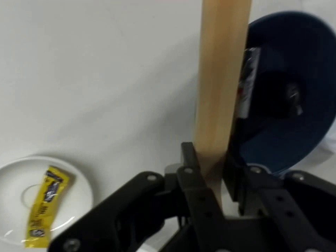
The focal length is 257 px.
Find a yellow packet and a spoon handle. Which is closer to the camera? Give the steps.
Yellow packet: pixel (45, 206), depth ≈ 29.5 cm
Spoon handle: pixel (222, 70), depth ≈ 12.1 cm
Comparison: 12.1 < 29.5
Closer: spoon handle
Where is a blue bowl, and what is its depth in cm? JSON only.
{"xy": [318, 70], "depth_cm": 29.5}
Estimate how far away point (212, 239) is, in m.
0.074
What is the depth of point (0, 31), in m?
0.240
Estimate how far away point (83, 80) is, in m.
0.274
